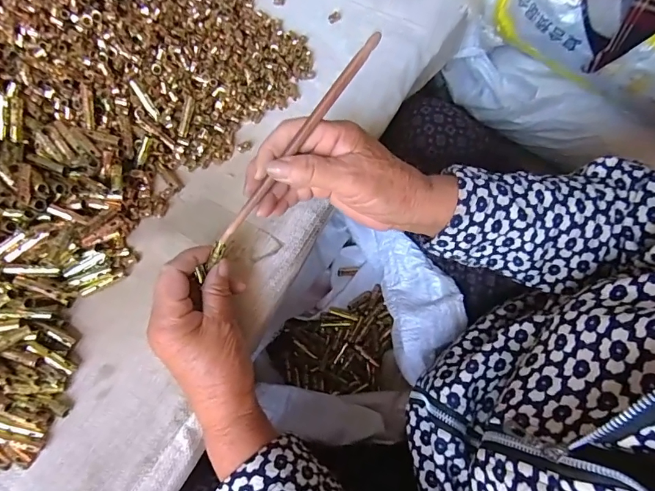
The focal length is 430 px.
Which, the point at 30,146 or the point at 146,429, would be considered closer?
the point at 146,429

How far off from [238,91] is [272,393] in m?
0.32

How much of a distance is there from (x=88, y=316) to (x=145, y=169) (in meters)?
0.14

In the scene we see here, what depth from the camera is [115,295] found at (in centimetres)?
37.0

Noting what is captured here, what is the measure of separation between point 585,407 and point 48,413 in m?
0.37

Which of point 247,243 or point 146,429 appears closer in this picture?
point 146,429

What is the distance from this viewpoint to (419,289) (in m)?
0.48

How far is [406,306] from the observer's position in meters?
0.47

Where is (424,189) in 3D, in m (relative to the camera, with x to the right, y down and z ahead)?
(0.069, -0.041, 0.308)

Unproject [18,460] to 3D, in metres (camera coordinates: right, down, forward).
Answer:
(-0.233, 0.162, 0.313)

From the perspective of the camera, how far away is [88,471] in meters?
0.31

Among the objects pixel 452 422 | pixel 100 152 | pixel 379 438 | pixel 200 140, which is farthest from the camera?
pixel 379 438

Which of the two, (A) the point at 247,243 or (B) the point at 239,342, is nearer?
(B) the point at 239,342

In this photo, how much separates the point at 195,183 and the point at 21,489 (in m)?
0.28

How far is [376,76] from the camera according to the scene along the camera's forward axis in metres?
0.46

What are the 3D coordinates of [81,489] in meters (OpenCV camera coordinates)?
(-0.181, 0.179, 0.307)

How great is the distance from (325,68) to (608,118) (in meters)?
0.38

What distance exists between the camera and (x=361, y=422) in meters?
0.48

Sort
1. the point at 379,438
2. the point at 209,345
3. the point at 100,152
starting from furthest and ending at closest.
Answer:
the point at 379,438
the point at 100,152
the point at 209,345

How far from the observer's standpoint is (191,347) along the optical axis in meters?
0.29

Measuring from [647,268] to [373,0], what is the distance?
0.40 meters

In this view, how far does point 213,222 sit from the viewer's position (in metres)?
0.39

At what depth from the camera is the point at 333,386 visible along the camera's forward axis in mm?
575
